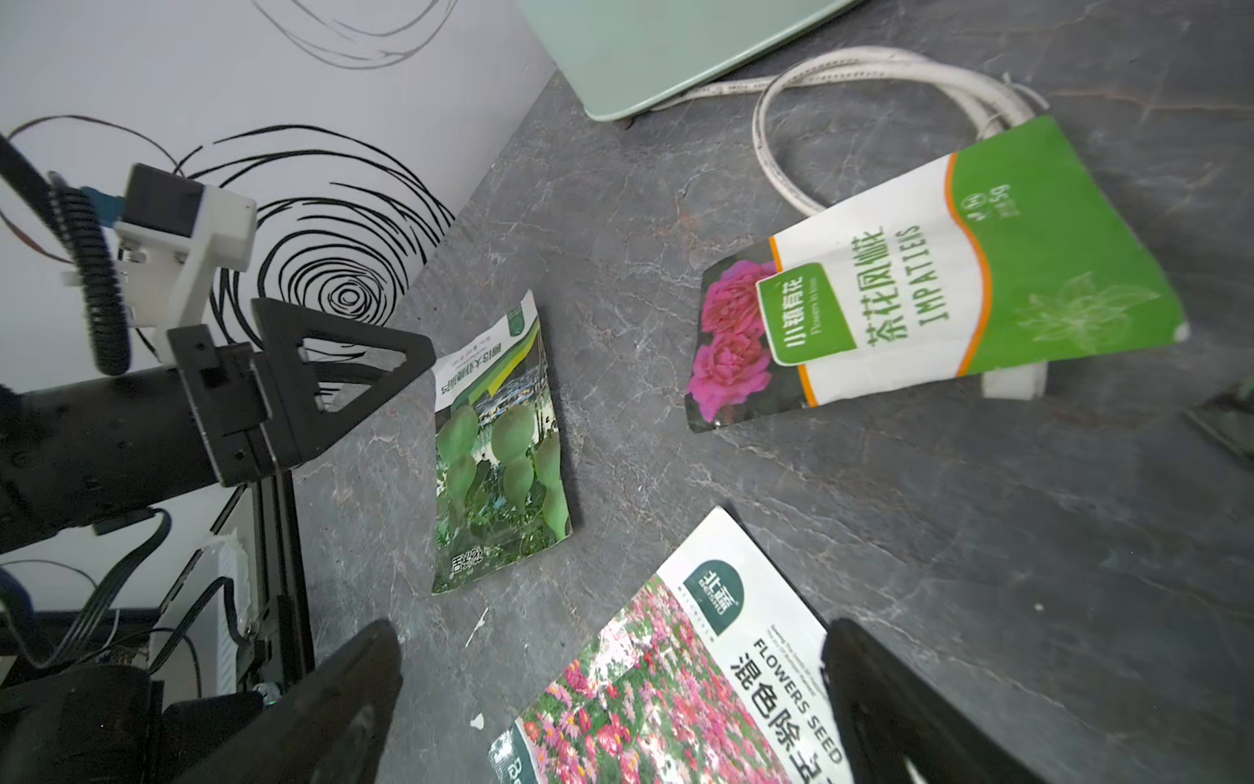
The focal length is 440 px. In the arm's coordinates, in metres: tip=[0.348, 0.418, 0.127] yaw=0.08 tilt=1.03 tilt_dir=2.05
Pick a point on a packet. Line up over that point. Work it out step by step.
Packet: pixel (503, 515)
Going straight down, the gripper lands at: (764, 631)
Error right in the picture ≈ -0.155 m
Error up in the picture ≈ 0.058 m
Picture right, in the arm's axes = (cos(yaw), sin(yaw)) = (cos(0.08), sin(0.08)) = (0.997, 0.080)
Picture up, in the arm's axes = (-sin(yaw), cos(yaw)) = (-0.080, 0.997)
Move = error right × picture right + error up × picture up = -0.155 × (0.997, 0.080) + 0.058 × (-0.080, 0.997) = (-0.159, 0.045) m
New position = tip + move = (0.348, 0.418) + (-0.159, 0.045) = (0.189, 0.463) m
Distance to move = √((-0.159)² + 0.045²) = 0.165 m
Lined up before the move (within 0.02 m)? 0.165 ≥ 0.02, so no
